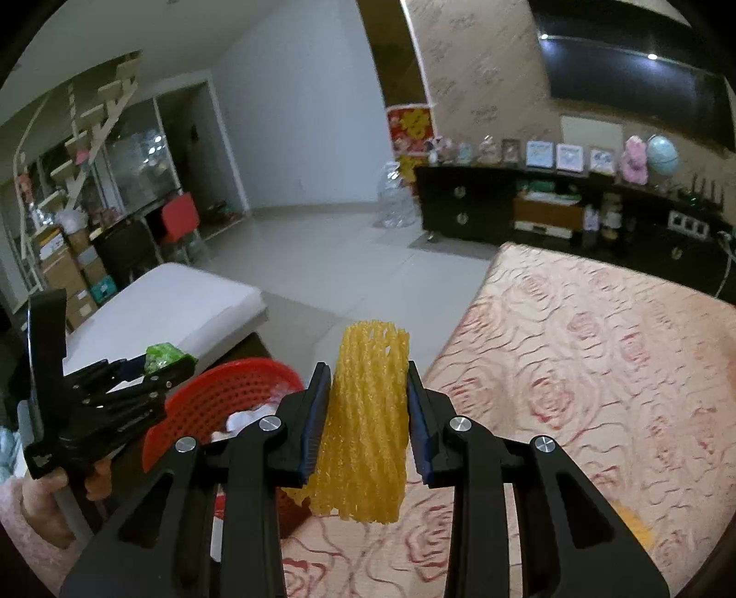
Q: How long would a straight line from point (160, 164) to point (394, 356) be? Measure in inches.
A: 151.9 in
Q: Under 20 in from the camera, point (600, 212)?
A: no
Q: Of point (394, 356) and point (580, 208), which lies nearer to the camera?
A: point (394, 356)
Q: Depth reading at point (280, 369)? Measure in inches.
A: 12.3 in
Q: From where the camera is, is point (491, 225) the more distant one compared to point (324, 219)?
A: no
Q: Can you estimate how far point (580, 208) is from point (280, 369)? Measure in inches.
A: 53.2 in
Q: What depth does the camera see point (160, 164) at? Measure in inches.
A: 97.9 in
